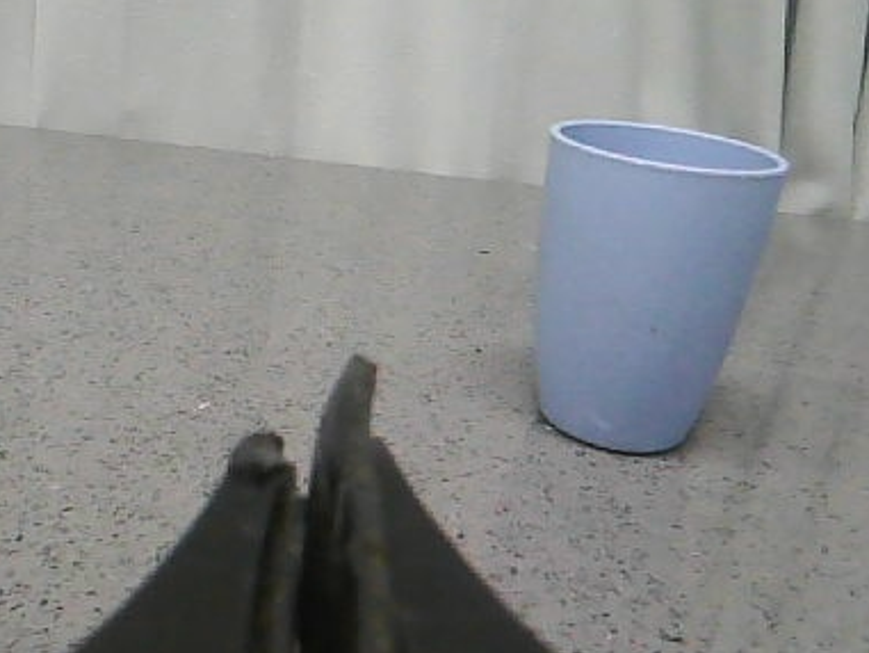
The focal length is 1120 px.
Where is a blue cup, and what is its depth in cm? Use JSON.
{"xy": [658, 213], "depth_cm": 35.4}
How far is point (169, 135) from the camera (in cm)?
79.5
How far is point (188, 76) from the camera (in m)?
0.78
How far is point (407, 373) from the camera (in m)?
0.45
